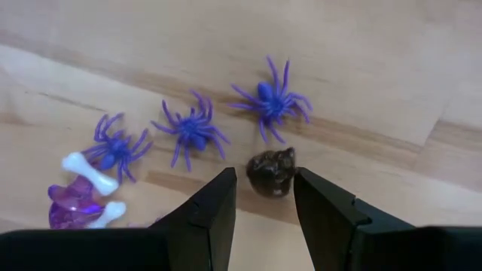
Which way is the white bone located at x=76, y=165 from the hand, and how far along each of the hand's axes? Roughly is fine.
Left by 9 centimeters; up by 0 centimeters; forward by 0 centimeters.
